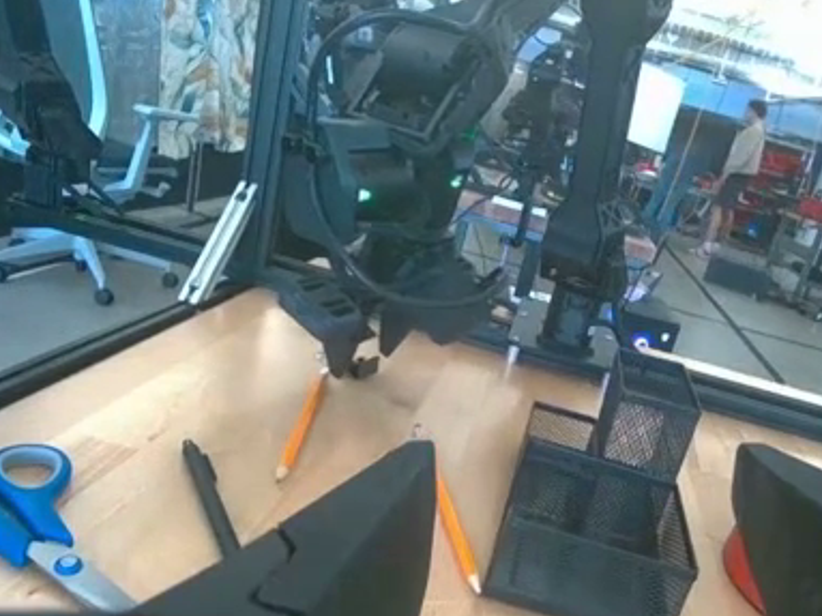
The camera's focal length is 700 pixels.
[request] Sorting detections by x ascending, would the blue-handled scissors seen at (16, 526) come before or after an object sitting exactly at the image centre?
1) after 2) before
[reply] 2) before
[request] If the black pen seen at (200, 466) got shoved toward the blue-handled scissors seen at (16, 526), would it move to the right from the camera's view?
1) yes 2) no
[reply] 2) no
